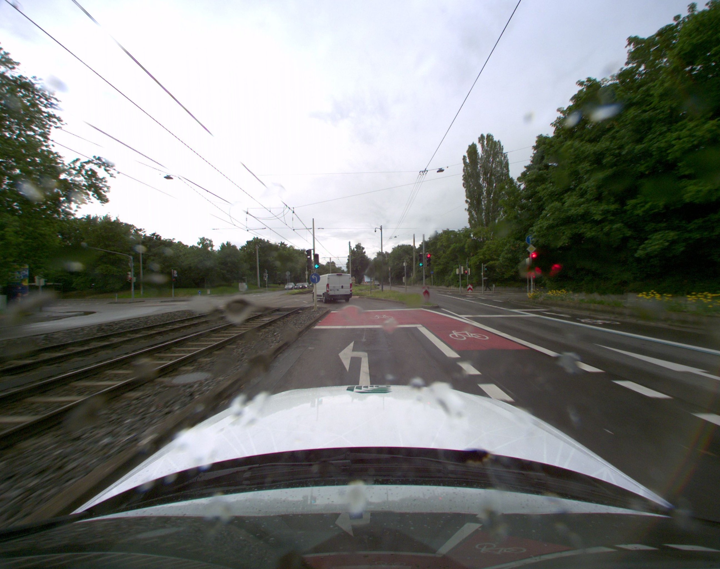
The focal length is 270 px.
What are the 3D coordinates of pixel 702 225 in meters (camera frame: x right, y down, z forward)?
(12.73, -2.15, 10.15)

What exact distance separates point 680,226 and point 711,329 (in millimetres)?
5684

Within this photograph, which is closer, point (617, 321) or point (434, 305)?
point (617, 321)

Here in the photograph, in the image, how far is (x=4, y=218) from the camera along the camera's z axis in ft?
45.7

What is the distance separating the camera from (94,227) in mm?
45766

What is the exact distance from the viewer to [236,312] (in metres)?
15.7

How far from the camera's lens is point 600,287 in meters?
15.6

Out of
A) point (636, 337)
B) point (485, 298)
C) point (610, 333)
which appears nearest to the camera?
point (636, 337)

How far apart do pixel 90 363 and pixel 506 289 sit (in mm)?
38785

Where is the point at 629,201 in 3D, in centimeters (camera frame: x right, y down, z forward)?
(1133, -346, 1155)

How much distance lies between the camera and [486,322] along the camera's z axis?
10.0 m

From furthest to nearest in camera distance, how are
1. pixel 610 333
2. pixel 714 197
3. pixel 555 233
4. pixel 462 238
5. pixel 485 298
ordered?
pixel 462 238 > pixel 485 298 > pixel 555 233 > pixel 714 197 > pixel 610 333

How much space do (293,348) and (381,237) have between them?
26669mm

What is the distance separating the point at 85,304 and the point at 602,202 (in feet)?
165

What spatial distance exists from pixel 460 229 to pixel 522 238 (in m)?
20.6

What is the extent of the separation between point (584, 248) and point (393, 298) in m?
12.4

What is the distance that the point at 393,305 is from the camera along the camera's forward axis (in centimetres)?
1713

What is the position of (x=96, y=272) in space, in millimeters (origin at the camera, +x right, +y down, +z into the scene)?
(-43743, -1731, 43942)

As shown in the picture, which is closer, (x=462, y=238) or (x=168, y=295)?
(x=462, y=238)

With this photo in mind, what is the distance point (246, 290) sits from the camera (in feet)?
180

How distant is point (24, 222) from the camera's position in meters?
15.2

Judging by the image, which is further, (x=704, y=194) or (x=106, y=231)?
(x=106, y=231)

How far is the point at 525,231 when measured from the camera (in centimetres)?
1980
